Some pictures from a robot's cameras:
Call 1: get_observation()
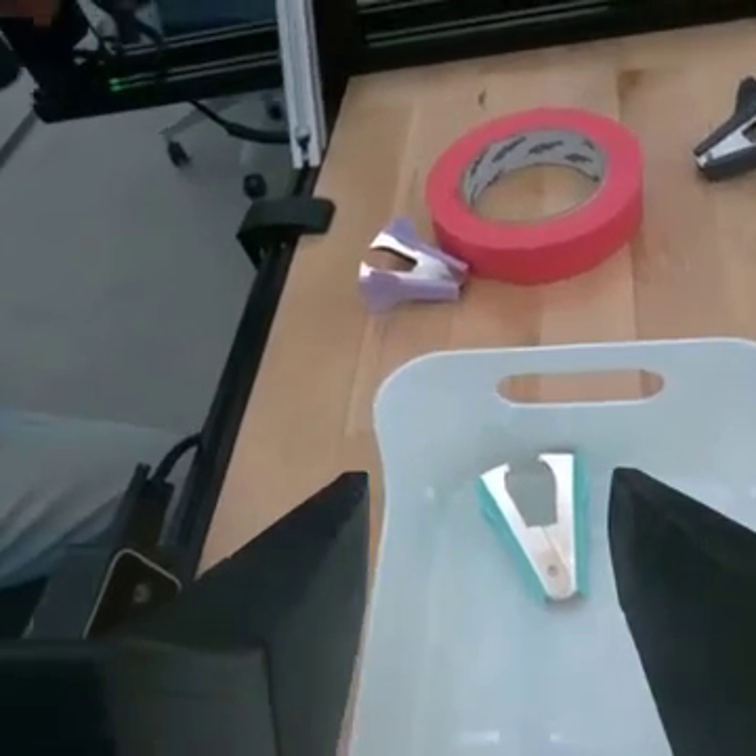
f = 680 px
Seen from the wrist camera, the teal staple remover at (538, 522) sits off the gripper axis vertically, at 85 mm down.
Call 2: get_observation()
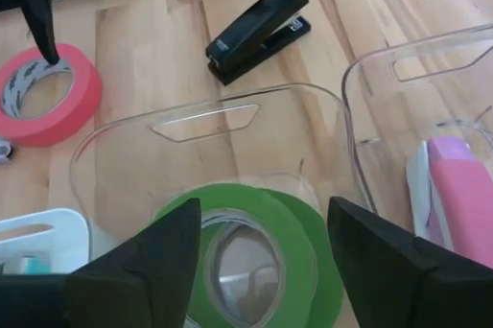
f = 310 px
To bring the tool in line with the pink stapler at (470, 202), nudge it right.
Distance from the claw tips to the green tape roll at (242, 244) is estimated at 159 mm.
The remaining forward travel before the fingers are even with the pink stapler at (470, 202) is 79 mm.
